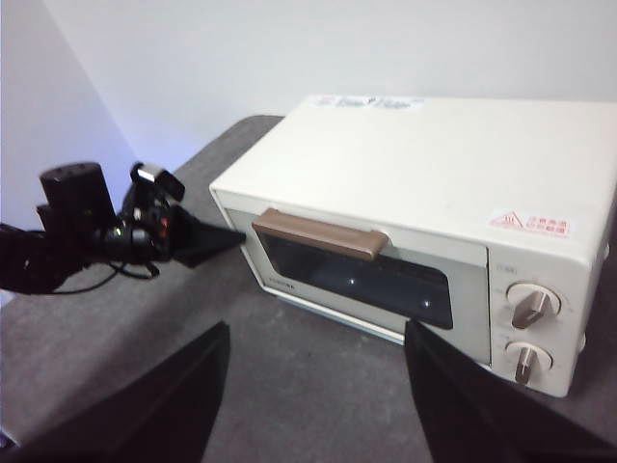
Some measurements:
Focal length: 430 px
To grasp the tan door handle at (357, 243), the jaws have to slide right.
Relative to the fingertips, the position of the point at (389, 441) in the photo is lower.
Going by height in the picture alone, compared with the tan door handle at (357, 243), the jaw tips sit lower.
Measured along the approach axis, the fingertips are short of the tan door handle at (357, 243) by 228 mm.
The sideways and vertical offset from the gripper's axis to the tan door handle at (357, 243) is 34 mm right and 69 mm down.
